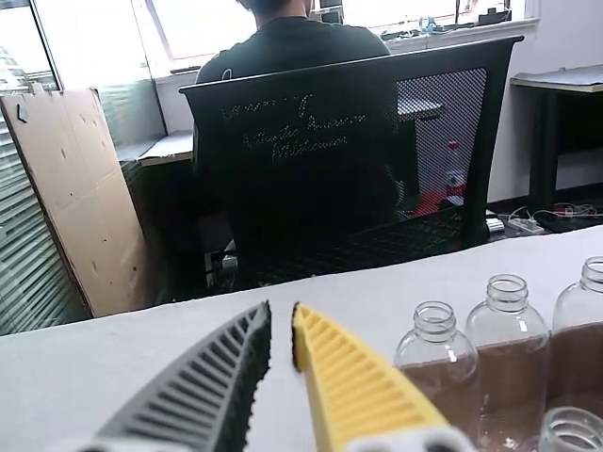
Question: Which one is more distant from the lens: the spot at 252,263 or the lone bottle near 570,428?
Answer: the spot at 252,263

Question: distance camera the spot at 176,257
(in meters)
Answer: around 1.600 meters

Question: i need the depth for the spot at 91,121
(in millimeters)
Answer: around 1087 millimeters

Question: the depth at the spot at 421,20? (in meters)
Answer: around 2.010 meters

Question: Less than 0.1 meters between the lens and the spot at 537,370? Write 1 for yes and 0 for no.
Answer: 0

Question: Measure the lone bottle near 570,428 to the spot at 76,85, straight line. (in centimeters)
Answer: around 121.5 centimeters

